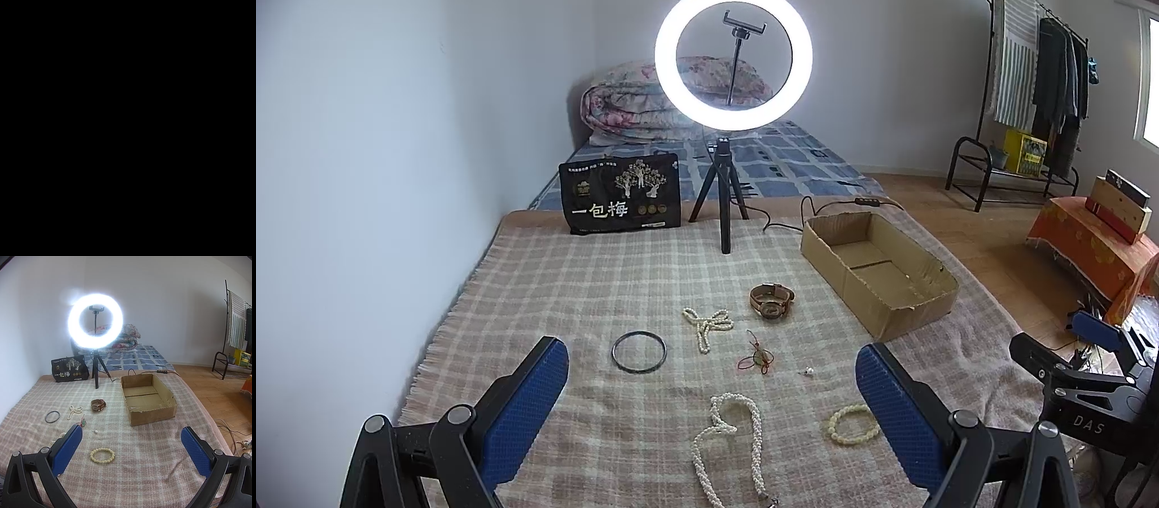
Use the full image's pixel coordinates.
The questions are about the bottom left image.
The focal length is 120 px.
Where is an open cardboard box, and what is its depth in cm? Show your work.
Location: (147, 399)
Edges: (125, 402), (171, 392)
Apparent span = √((171 - 125)² + (402 - 392)²) = 47 px
Physical span ≈ 19.1 cm
Depth = focal length × physical span / apparent span = 120 × 19.1 / 47 = 48.8 cm
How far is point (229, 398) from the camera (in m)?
1.039
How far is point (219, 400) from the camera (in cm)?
103.1
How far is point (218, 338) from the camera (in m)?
1.601
